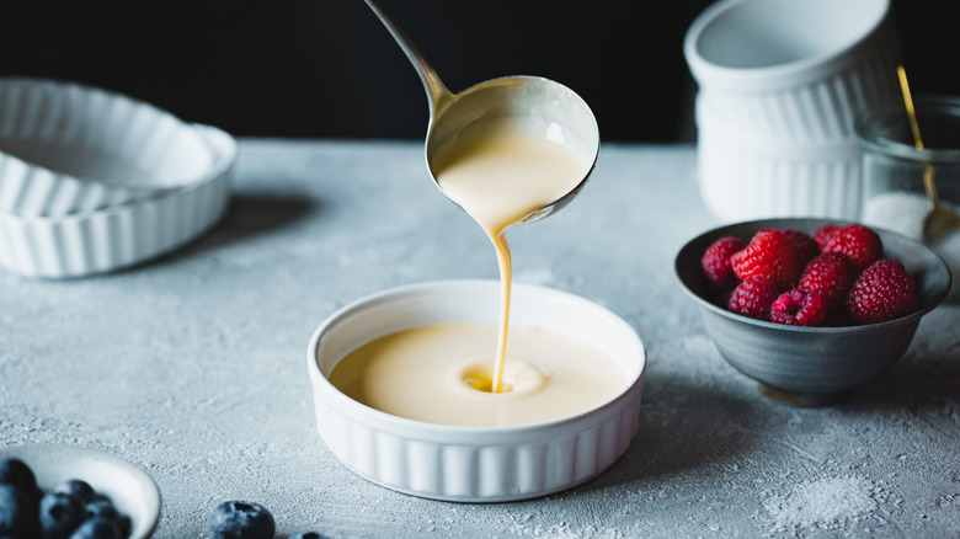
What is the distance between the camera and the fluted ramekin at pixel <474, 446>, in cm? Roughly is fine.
51 centimetres
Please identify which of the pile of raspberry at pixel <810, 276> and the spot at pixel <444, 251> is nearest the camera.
the pile of raspberry at pixel <810, 276>
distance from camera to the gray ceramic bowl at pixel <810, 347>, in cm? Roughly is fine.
56 centimetres
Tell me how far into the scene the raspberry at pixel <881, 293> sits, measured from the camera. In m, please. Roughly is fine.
0.55 metres
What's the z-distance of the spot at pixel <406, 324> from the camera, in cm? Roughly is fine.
61 centimetres
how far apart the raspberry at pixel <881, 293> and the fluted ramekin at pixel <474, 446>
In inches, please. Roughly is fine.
6 inches
